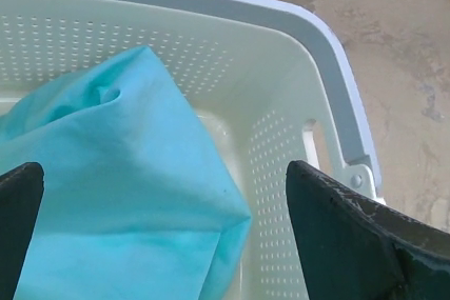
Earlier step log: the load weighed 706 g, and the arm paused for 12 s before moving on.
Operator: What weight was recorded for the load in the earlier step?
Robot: 706 g
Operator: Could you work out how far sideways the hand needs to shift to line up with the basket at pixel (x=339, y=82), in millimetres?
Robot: Roughly 119 mm right for the basket at pixel (x=339, y=82).
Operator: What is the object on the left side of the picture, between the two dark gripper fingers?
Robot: It is a piece of folded turquoise fabric.
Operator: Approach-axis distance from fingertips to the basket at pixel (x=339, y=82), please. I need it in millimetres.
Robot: Something like 126 mm.
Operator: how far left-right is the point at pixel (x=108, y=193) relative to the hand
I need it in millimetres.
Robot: About 48 mm left.
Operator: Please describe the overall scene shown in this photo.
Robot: A pale plastic basket with small perforations and a grey rim holds a piece of folded turquoise fabric. Two dark gripper fingers extend into view from the left and right edges. A mottled beige surface is visible outside the basket.
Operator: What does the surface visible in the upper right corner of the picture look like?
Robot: It is a brownish-beige surface with a mottled, slightly stained appearance.
